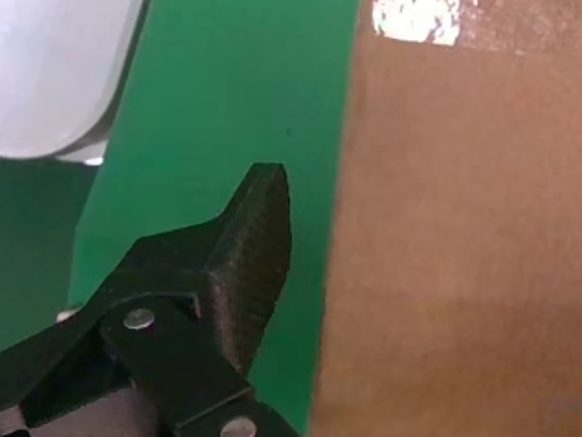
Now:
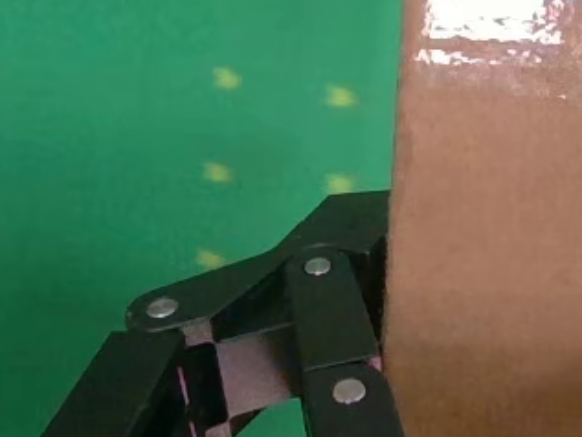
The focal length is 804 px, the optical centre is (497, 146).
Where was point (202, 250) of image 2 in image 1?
hidden
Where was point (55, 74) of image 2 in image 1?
out of view
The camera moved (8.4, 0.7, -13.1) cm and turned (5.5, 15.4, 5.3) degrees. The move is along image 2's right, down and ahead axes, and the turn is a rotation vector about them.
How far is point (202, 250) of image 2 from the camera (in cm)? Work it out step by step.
Match in image 1: hidden, so can't triangulate
Depth: about 48.0 cm
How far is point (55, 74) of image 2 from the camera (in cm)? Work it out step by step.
Match in image 1: out of view, so can't triangulate
Depth: about 48.8 cm
